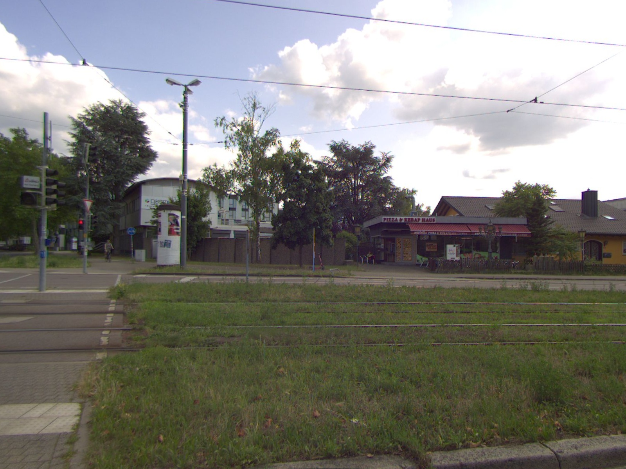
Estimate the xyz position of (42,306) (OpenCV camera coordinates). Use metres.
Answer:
(-5.91, 1.52, 8.71)

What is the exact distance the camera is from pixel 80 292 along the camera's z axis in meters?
10.9

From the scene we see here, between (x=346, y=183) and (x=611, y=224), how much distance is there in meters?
37.2

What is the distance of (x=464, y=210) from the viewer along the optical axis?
37.8 meters

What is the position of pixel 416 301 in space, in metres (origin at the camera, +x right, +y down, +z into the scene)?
(2.79, 1.74, 10.20)

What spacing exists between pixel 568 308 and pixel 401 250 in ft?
77.8

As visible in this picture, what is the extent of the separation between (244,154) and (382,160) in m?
32.8

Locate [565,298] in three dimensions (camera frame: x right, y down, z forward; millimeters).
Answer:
(7570, 1843, 11176)

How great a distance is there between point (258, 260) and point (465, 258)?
54.3 feet

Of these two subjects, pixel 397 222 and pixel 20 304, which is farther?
pixel 397 222

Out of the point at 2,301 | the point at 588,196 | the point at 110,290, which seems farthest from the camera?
the point at 588,196

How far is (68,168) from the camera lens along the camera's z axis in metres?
45.5

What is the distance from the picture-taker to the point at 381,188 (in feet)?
185

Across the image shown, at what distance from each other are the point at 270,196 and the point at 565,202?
1294 inches

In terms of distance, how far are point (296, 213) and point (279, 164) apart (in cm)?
445

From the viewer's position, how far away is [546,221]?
100 feet

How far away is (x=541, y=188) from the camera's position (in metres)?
31.5

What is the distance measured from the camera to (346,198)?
187ft

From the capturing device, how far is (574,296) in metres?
11.3

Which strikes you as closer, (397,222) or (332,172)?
(397,222)

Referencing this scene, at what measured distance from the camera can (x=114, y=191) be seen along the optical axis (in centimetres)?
4810

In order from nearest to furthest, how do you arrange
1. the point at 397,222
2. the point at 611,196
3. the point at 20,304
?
the point at 20,304, the point at 397,222, the point at 611,196

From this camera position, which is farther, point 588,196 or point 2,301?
point 588,196
